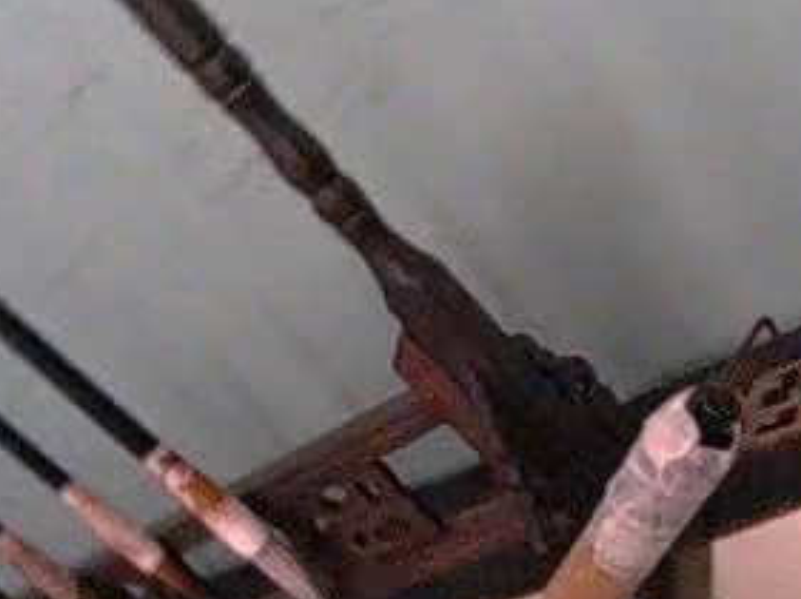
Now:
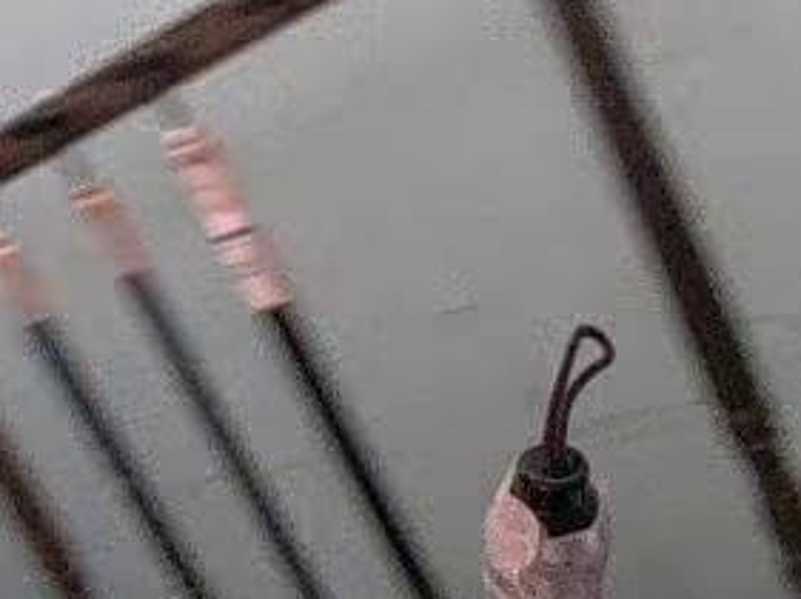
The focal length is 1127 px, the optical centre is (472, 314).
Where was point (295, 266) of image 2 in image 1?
out of view
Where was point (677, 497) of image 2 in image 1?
hidden
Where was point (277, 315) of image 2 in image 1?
out of view
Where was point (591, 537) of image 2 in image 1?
on the gripper
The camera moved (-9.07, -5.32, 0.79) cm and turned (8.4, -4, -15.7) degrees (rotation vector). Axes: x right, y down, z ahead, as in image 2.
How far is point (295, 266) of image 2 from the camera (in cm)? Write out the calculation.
In image 1: out of view, so can't triangulate
Depth by eye ≈ 45.0 cm
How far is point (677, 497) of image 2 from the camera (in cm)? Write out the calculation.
In image 1: hidden, so can't triangulate
Depth by eye ≈ 42.0 cm
